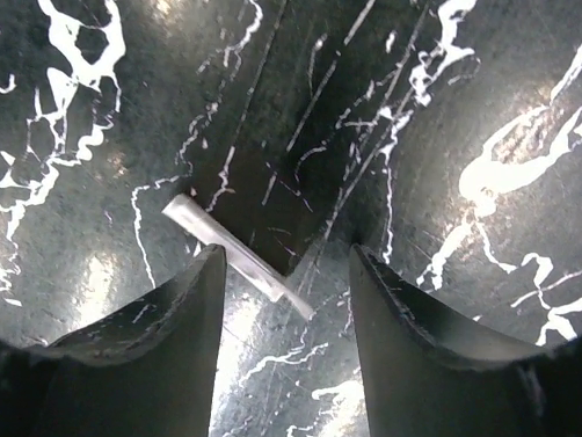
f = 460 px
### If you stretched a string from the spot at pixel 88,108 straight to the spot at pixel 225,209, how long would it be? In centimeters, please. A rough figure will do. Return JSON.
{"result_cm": 5}

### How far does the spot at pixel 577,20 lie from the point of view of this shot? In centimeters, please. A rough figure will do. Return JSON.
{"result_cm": 11}

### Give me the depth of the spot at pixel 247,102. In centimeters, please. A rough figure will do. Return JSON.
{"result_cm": 13}

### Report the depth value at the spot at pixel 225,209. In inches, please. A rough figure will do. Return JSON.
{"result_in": 6}

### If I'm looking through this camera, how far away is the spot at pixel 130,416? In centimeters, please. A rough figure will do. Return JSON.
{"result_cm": 6}

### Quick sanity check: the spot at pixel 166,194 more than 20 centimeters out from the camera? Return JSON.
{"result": false}

